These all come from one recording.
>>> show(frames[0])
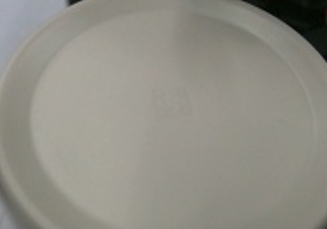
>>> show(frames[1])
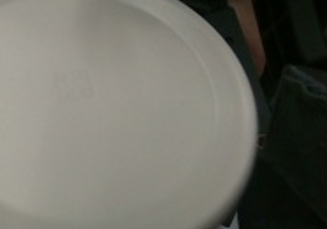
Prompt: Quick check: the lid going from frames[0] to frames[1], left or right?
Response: left

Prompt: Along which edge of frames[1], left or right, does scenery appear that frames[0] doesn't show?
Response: right

